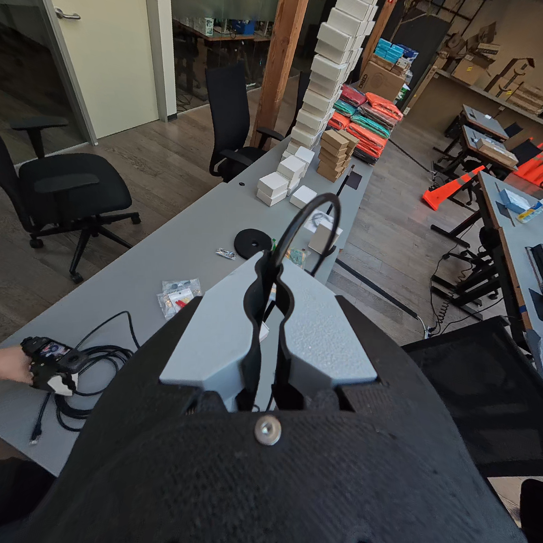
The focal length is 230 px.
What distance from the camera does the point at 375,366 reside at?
68mm

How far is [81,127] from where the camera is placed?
6.964 ft

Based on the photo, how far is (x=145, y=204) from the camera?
6.586 feet

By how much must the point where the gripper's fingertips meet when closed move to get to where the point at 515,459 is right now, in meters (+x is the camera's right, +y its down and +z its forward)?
(0.770, 0.604, 0.563)

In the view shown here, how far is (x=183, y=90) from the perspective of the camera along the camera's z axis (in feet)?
9.745

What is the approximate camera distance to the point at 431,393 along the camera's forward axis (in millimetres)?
61

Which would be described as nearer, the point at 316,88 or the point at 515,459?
the point at 515,459

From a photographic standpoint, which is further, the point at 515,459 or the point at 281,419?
the point at 515,459

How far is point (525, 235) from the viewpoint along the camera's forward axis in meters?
1.864

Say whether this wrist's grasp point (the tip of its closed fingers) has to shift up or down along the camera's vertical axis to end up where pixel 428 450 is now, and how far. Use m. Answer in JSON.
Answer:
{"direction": "down", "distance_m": 0.052}

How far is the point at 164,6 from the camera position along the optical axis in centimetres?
213.6

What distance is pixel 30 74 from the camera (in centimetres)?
168.6

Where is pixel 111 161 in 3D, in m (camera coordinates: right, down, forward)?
(-1.537, -1.061, 2.194)

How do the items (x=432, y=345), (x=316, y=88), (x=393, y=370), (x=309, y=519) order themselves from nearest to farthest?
(x=309, y=519)
(x=393, y=370)
(x=432, y=345)
(x=316, y=88)

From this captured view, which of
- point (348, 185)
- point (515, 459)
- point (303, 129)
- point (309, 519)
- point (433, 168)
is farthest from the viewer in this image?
point (433, 168)

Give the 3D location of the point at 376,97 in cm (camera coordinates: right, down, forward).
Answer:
(100.5, -166.0, 217.9)

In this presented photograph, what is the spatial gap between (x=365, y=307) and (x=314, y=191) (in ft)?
3.728

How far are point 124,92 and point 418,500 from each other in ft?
10.808

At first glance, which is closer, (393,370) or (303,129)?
(393,370)

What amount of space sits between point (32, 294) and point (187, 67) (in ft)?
10.122

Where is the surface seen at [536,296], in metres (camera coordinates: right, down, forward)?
(1.608, 0.150, 1.380)

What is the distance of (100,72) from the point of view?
6.708 ft

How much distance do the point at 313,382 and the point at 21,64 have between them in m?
2.804

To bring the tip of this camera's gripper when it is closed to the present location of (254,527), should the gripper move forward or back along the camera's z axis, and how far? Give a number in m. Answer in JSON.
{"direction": "back", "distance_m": 0.115}

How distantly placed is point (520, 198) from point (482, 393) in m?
2.506

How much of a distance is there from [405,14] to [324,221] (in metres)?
6.801

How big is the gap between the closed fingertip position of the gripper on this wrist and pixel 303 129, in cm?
161.8
